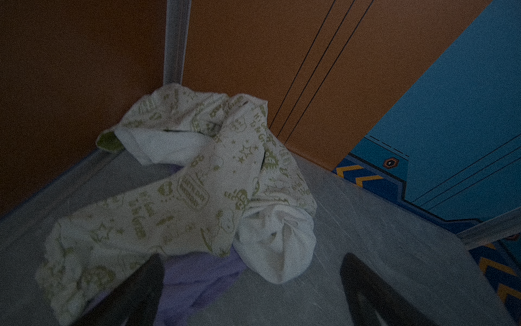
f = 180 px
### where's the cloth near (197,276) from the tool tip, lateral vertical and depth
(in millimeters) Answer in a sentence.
The fingertips need to go 79 millimeters left, 163 millimeters down and 100 millimeters forward.

